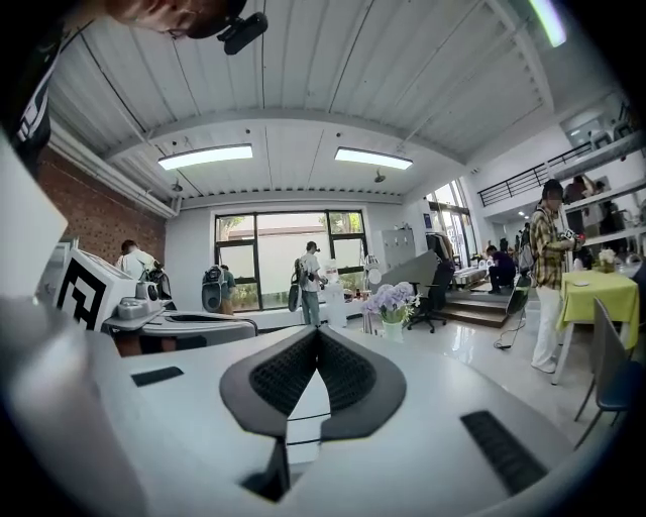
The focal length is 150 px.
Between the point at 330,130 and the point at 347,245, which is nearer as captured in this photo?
the point at 330,130

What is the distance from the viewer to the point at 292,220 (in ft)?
11.27

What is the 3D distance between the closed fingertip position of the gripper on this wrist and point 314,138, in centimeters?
231.7

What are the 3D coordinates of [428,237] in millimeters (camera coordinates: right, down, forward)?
(2816, -428, 3514)

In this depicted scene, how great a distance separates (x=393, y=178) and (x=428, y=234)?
1846mm

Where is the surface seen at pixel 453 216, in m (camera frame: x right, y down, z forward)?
(4.740, -1.342, 4.367)

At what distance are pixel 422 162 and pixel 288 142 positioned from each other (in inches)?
94.70

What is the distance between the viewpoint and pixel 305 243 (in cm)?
344.6

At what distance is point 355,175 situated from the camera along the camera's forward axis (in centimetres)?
276.5

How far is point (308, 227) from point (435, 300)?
9.567 ft

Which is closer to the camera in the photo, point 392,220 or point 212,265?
point 212,265

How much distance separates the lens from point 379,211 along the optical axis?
3640mm

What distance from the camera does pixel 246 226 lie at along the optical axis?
3.17m

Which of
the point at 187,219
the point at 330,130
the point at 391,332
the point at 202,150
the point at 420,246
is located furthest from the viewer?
the point at 420,246

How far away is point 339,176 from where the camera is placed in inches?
108.94

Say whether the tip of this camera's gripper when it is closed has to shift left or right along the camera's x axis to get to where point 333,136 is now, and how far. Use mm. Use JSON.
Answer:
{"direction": "right", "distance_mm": 174}

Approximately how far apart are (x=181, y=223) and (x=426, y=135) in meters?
4.79

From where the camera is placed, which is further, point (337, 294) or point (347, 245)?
point (347, 245)

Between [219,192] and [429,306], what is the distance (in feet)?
14.84

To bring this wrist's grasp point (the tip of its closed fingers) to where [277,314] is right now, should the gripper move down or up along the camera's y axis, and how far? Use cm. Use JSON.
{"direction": "down", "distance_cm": 113.2}

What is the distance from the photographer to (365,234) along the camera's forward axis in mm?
3723

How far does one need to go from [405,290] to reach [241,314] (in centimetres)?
321.3

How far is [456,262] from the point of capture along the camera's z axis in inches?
163.54

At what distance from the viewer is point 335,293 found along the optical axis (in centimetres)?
278.9

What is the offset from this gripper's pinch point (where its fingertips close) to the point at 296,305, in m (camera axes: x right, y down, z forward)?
(-0.409, 0.802, 2.334)

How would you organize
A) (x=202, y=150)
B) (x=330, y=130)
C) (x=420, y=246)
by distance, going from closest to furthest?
(x=202, y=150) → (x=330, y=130) → (x=420, y=246)

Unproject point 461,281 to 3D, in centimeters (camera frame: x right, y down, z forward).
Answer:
(331.4, 64.1, 281.7)
